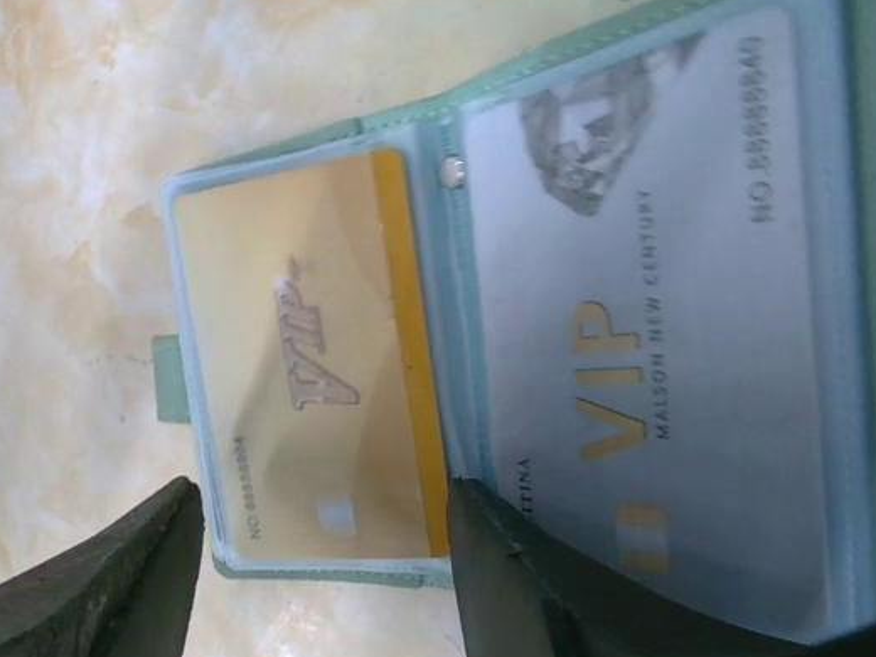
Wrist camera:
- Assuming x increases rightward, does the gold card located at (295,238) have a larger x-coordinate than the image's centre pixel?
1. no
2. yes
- 1
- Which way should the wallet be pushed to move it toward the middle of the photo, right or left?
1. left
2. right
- 1
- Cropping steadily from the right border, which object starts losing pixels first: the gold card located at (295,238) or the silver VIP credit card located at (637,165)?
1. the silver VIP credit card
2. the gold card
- 1
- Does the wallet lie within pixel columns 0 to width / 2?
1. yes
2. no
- 2
